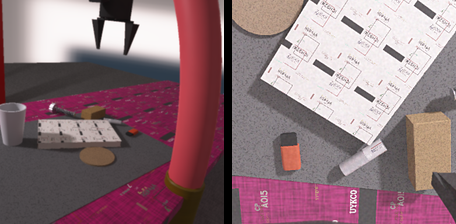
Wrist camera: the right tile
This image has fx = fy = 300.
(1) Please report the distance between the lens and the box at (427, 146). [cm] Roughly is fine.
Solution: About 39 centimeters
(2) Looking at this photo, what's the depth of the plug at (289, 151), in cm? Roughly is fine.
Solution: About 40 centimeters
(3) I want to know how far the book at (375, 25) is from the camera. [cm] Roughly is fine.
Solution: About 35 centimeters
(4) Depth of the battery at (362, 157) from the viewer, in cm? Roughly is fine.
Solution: About 40 centimeters
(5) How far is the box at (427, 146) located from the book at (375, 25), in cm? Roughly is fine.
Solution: About 16 centimeters
